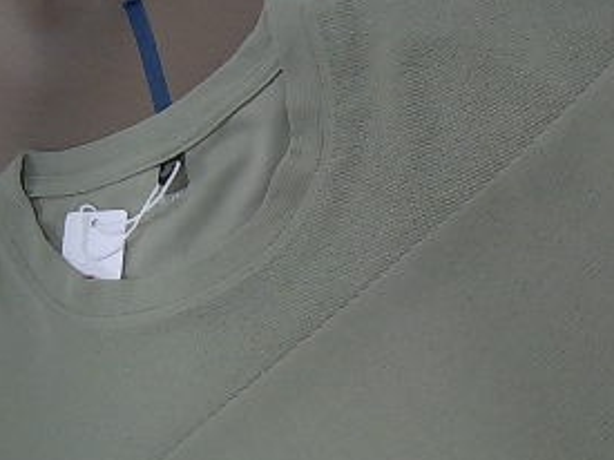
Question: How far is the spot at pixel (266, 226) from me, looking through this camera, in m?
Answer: 0.482 metres

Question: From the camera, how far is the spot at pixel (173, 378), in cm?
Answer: 49.1 centimetres

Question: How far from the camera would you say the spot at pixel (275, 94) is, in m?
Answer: 0.494 metres

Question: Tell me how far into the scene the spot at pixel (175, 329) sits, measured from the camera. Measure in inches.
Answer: 19.5 inches

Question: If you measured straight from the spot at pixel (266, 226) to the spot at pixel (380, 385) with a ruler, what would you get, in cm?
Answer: 9.5 centimetres

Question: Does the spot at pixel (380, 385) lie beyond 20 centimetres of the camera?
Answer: yes

